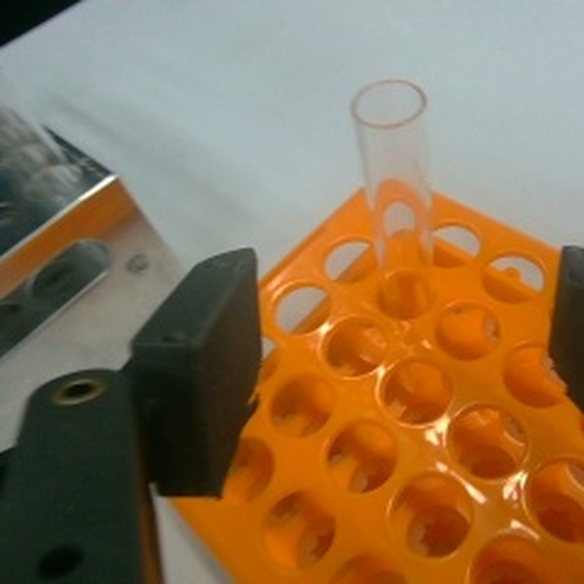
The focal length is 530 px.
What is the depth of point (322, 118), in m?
0.295
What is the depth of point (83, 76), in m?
0.367
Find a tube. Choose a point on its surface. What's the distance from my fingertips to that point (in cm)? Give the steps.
Where the fingertips would meet: at (410, 322), depth ≈ 11.2 cm
Tube: at (390, 103), depth ≈ 10.7 cm
Ahead = object depth - fingertip depth = 10.7 - 11.2 = -0.5 cm
Right of the fingertips ≈ -0.4 cm
Down from the fingertips ≈ -4.5 cm
Total distance = √(ahead² + right² + down²) = √((-0.5)² + (-0.4)² + (-4.5)²) = 4.5 cm
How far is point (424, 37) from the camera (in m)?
0.324
